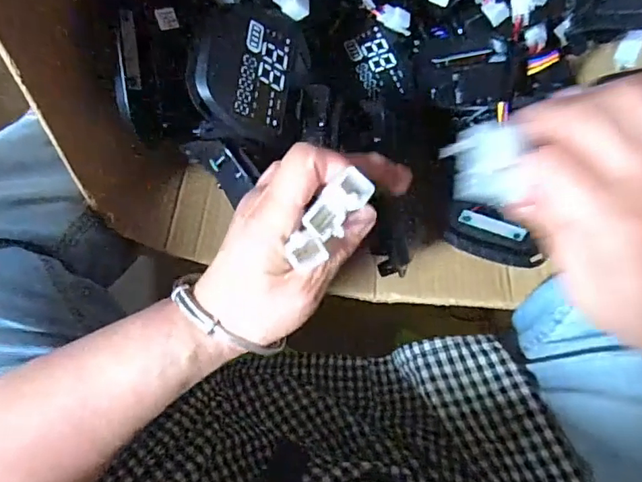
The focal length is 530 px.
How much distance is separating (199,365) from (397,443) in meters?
0.188

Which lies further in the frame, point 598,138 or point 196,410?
point 196,410

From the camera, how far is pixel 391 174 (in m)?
0.293

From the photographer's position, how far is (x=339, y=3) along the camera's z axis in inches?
19.21

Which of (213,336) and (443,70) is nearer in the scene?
(213,336)

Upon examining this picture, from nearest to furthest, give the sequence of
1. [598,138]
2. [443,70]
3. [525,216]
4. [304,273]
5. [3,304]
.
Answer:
[598,138] < [525,216] < [304,273] < [3,304] < [443,70]

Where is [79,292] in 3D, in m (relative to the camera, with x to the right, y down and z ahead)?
(-0.161, 0.034, 0.342)

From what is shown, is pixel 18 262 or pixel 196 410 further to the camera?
pixel 196 410

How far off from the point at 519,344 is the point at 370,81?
26.1cm

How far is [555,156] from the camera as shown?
22.0 cm

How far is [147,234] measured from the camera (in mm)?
407

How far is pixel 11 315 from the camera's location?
297 mm

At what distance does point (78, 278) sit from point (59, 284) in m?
0.016

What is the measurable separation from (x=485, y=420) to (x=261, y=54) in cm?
30.2

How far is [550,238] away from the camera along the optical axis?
0.236 metres

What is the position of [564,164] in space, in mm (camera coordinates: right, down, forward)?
(97, -31, 219)

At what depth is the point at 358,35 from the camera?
1.632 feet

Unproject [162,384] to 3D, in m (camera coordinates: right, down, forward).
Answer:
(-0.082, 0.073, 0.272)

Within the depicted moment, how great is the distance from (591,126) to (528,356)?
0.237 meters

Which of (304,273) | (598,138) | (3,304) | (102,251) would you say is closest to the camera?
(598,138)

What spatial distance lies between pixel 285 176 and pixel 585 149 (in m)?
0.128

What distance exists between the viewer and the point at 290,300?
0.876 feet

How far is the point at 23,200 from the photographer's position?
1.112ft
